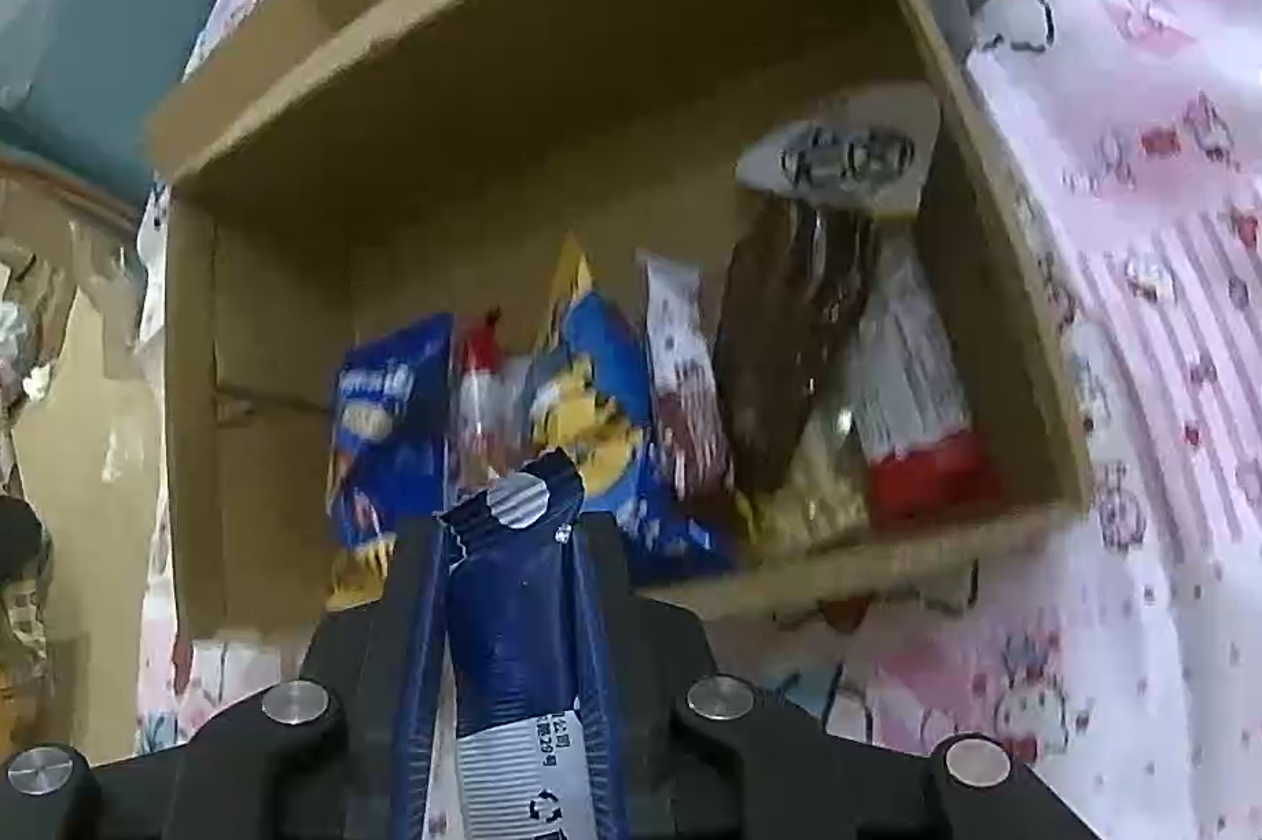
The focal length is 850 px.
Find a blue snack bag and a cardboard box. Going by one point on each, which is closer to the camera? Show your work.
Blue snack bag: at (392, 387), depth ≈ 29.7 cm
Cardboard box: at (552, 41), depth ≈ 26.8 cm
Depths: 26.8 < 29.7
Closer: cardboard box
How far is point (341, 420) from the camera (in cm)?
30.2
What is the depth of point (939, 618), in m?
0.21
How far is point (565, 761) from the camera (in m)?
0.09
